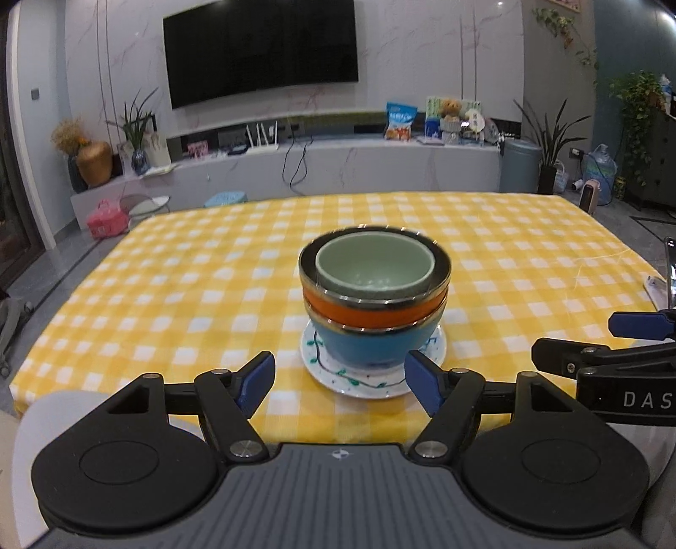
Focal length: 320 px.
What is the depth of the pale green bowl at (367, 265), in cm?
25.5
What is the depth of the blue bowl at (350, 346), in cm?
26.2
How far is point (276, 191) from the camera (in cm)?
172.7
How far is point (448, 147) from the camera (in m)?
1.60
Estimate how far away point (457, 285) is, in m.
0.39
